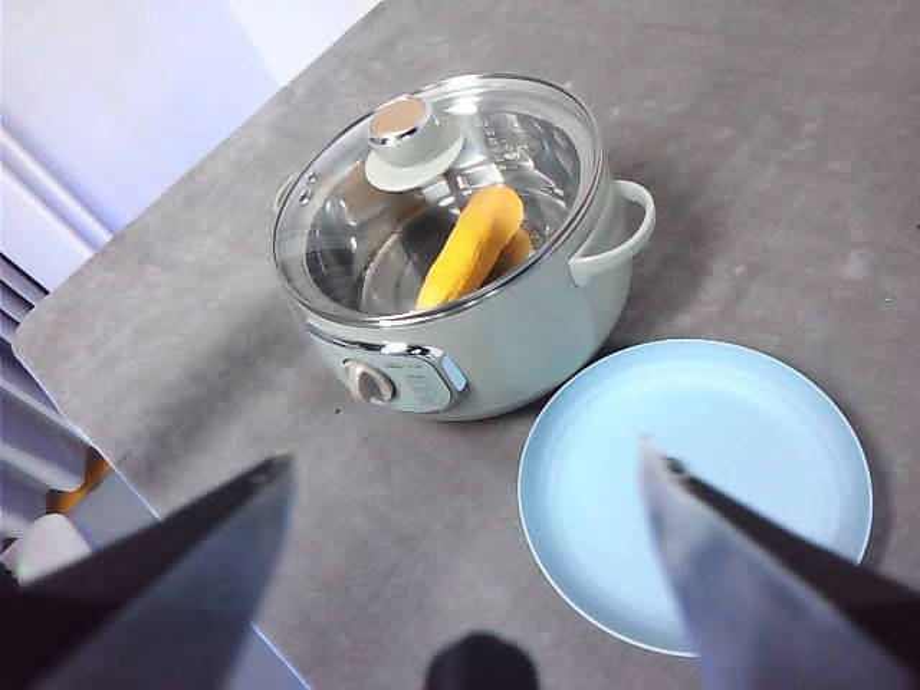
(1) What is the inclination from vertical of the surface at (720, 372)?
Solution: 59°
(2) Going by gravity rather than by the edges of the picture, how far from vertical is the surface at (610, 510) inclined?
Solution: 89°
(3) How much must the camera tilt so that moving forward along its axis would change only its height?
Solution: 41°
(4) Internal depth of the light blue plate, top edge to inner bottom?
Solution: 1.8 cm
